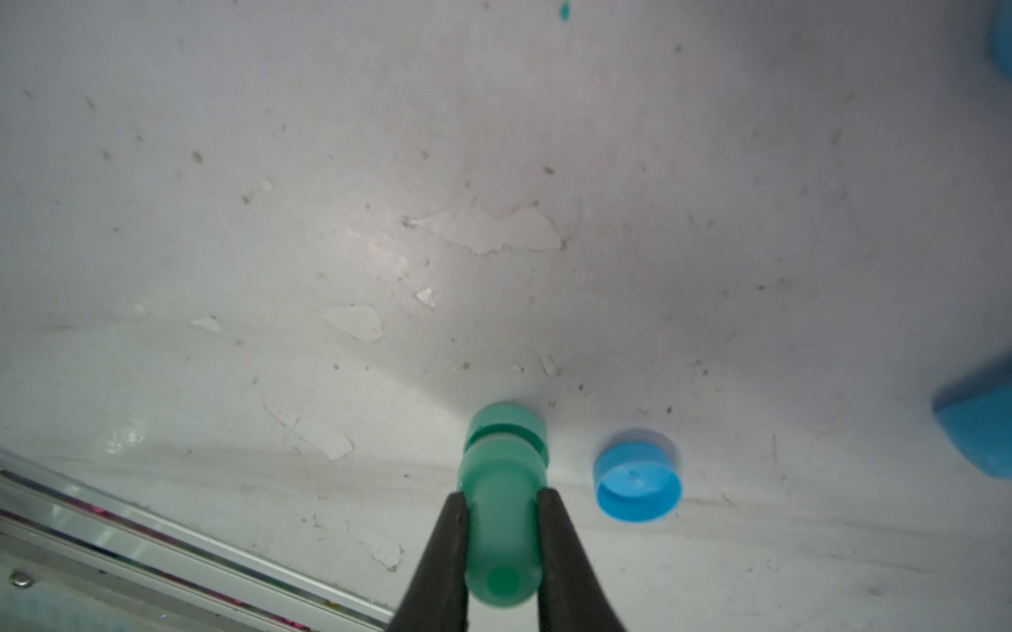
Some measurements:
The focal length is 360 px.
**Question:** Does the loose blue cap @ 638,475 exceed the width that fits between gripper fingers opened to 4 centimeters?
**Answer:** No

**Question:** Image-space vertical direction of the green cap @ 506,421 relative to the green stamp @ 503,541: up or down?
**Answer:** Up

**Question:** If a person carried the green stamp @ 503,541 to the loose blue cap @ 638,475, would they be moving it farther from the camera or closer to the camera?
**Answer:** Farther

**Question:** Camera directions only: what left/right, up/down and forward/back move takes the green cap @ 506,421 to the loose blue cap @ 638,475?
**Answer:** Right 4.3 centimeters; down 1.9 centimeters; forward 0.9 centimeters

